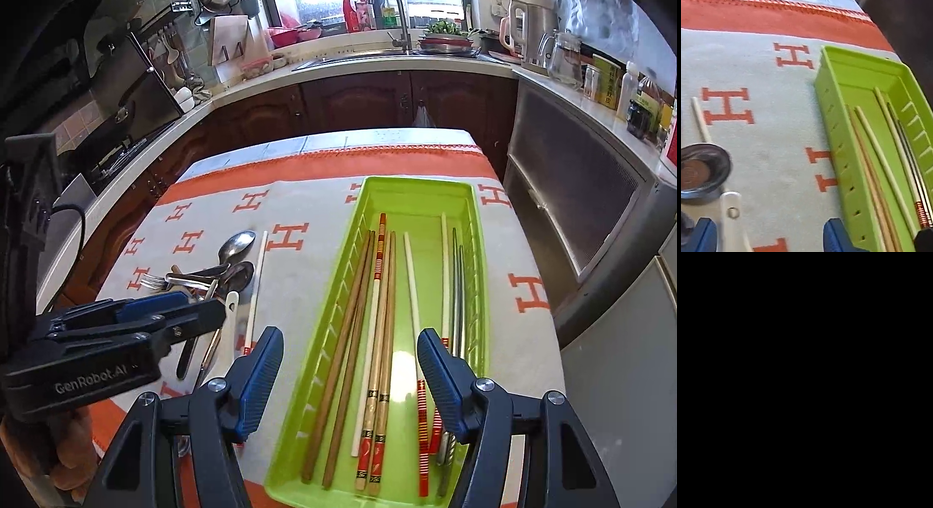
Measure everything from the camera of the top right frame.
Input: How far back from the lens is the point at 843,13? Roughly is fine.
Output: roughly 463 mm
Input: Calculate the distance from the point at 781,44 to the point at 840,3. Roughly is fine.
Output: roughly 224 mm
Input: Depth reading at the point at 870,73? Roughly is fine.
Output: roughly 326 mm
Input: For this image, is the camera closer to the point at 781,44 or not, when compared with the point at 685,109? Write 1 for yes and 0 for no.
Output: 0
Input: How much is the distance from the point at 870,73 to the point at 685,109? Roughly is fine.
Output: roughly 213 mm
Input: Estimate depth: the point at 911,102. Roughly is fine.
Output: roughly 314 mm
